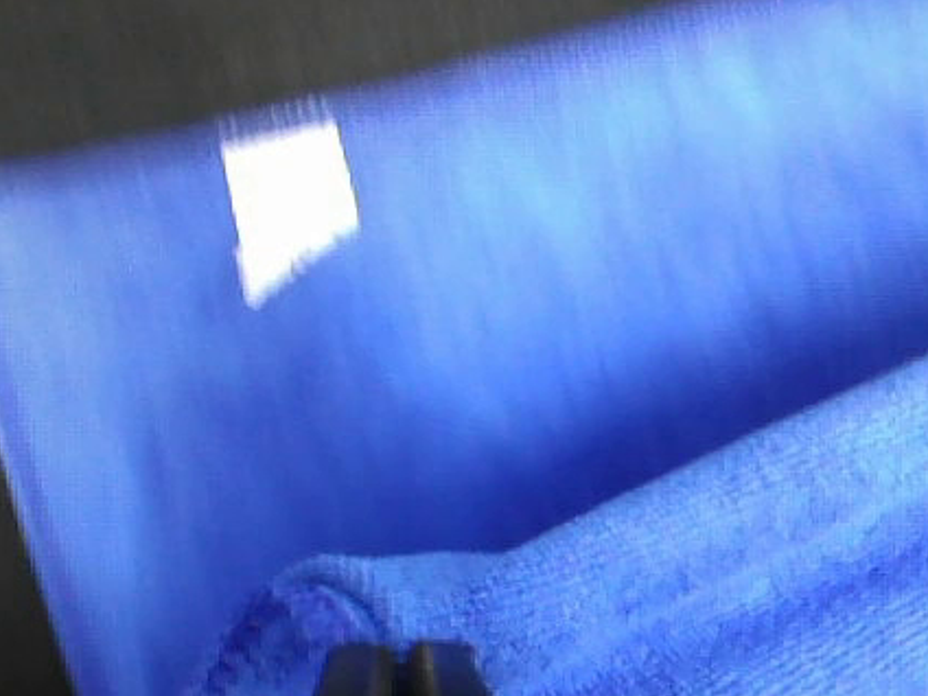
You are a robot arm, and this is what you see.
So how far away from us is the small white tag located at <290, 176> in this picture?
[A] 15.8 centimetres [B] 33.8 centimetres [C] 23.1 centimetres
[C] 23.1 centimetres

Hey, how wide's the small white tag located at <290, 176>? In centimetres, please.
2.5 centimetres

